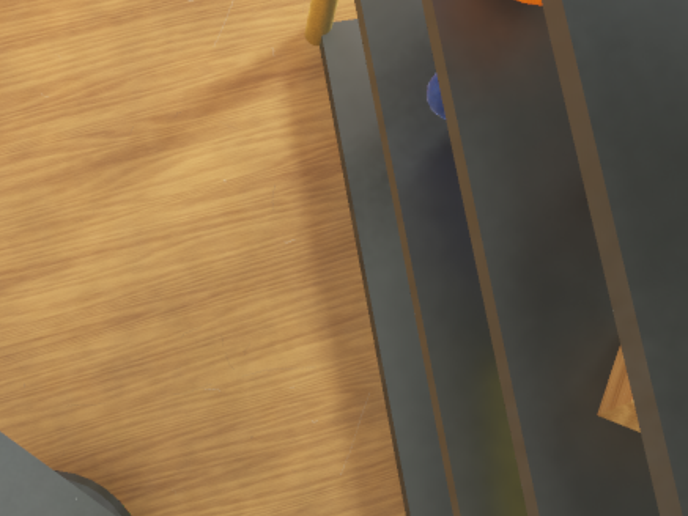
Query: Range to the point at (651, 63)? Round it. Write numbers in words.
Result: thirty-five centimetres
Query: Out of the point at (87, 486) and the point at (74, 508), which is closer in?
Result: the point at (74, 508)
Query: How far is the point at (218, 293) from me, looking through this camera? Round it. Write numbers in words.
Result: seventy-five centimetres
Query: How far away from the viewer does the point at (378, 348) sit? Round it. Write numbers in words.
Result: seventy-four centimetres
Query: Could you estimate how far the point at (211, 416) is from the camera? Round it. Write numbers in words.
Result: seventy-four centimetres
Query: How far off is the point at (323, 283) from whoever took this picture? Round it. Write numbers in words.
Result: seventy-six centimetres
